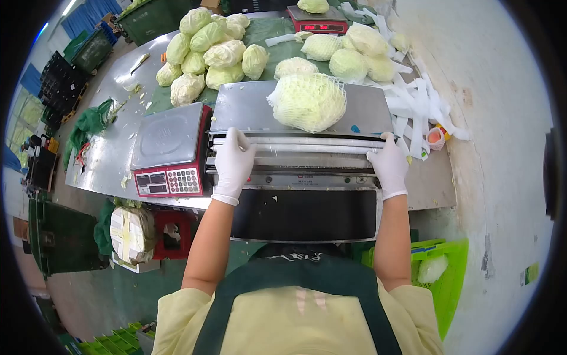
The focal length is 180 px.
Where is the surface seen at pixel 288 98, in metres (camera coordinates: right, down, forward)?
(0.010, -0.159, 0.344)

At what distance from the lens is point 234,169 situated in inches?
12.94

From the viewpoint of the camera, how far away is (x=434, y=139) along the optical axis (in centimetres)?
55.1

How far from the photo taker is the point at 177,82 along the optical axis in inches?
23.22

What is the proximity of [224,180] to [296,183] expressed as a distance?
192 mm

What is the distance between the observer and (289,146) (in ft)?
1.38

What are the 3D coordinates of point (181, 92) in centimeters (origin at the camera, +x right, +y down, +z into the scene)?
(-41.2, -34.4, 59.5)

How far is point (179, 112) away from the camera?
0.54 m

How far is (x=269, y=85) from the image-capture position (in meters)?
0.47

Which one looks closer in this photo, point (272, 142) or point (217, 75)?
point (272, 142)

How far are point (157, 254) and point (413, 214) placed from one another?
1.50 metres

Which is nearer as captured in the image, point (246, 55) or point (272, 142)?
point (272, 142)

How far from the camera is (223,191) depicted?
0.32 m

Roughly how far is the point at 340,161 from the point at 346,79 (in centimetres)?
41.5

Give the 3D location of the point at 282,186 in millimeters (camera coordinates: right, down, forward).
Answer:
(-3, 22, 460)

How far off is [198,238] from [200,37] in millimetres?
709

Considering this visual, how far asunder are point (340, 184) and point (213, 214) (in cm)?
31.2

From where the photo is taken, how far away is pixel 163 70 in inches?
25.07

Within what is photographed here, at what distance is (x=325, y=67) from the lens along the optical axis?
0.69m

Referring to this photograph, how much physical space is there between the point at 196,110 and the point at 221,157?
319mm
